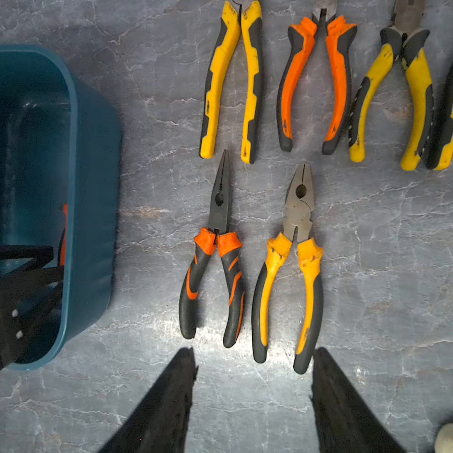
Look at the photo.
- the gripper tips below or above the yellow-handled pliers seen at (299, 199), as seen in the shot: below
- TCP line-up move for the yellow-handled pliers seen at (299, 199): right by 4.0 cm, then up by 0.8 cm
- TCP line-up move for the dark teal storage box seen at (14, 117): left by 26.0 cm, then up by 5.8 cm
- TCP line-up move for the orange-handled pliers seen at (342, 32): right by 6.9 cm, then up by 12.1 cm
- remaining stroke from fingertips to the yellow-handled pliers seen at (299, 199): 13.4 cm
